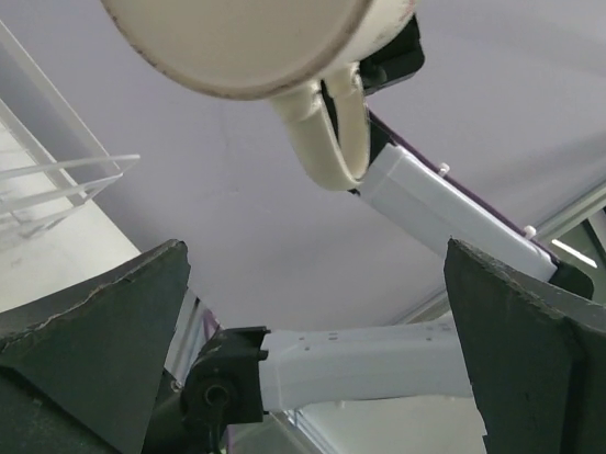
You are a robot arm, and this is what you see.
the dish rack located at (4,210) from gripper fingertips = 411 millimetres
the cream mug located at (242,12) left/right of gripper = left
axial distance tip to the cream mug located at (242,12) = 40 millimetres
